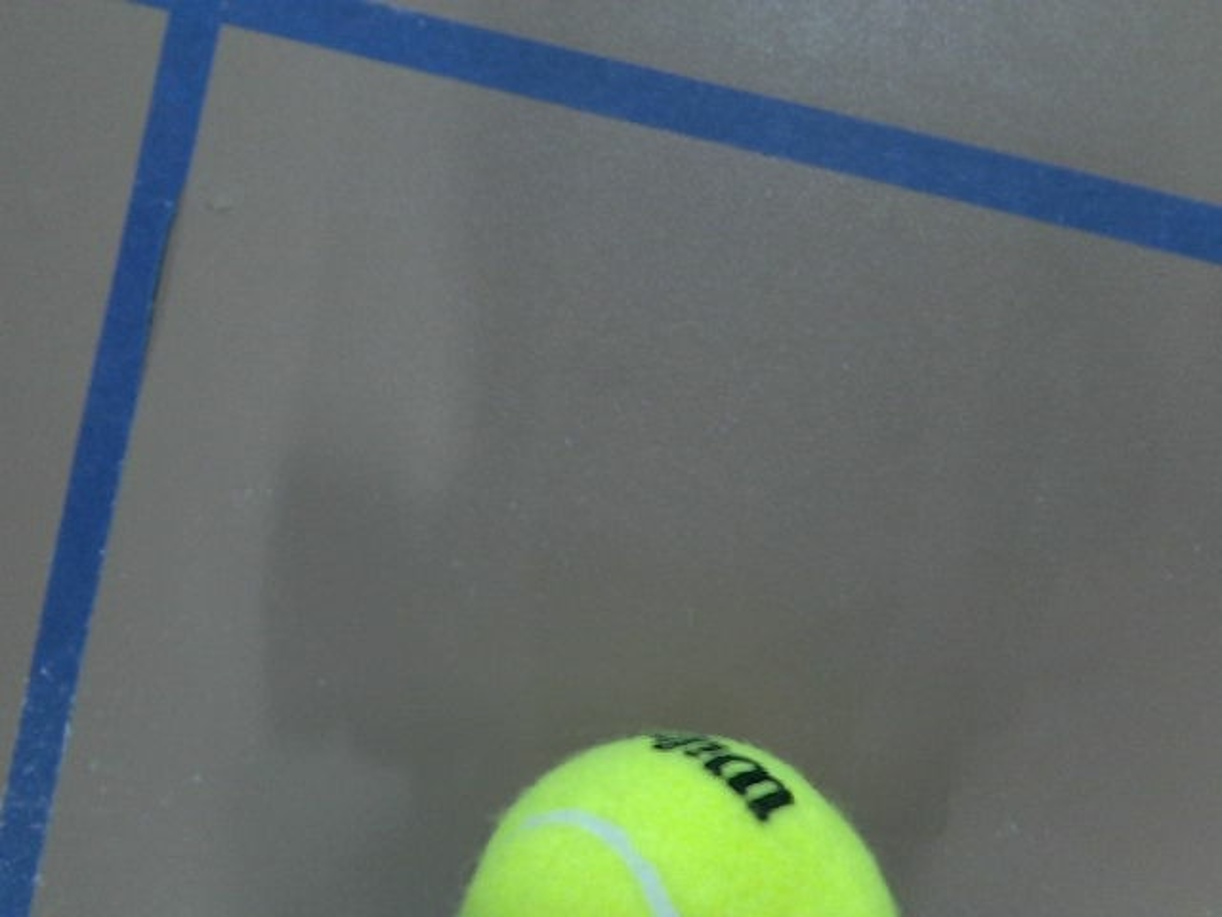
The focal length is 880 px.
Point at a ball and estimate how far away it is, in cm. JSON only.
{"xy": [659, 822], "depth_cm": 12.1}
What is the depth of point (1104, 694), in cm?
16.8
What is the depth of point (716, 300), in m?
0.165
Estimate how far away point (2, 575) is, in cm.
17.4
